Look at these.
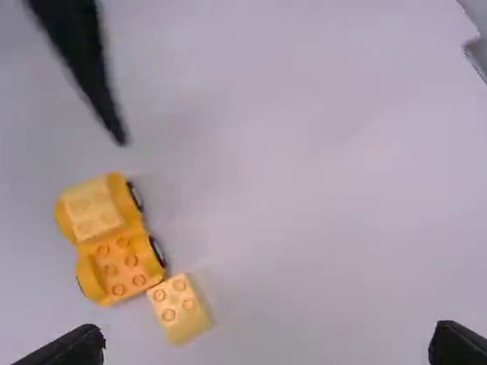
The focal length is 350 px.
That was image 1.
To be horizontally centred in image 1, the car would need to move right.
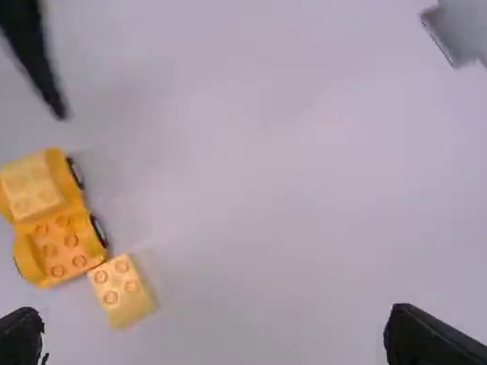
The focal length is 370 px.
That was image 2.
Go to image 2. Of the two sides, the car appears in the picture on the left.
